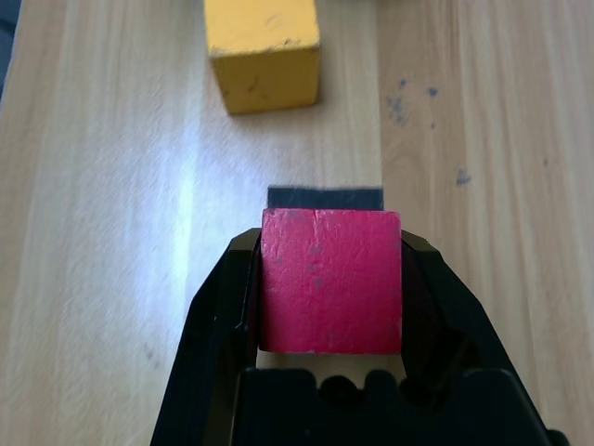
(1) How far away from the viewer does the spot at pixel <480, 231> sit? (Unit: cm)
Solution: 15.4 cm from the camera.
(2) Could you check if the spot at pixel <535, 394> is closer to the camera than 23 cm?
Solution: yes
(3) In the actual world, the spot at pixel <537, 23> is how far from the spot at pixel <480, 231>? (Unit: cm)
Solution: Somewhere around 11.4 cm.
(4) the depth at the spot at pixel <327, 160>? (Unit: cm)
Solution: It's roughly 16.1 cm from the lens.
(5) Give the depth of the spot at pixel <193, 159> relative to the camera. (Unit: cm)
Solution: Somewhere near 16.0 cm.
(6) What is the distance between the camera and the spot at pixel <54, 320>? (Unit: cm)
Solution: Its depth is about 14.3 cm.
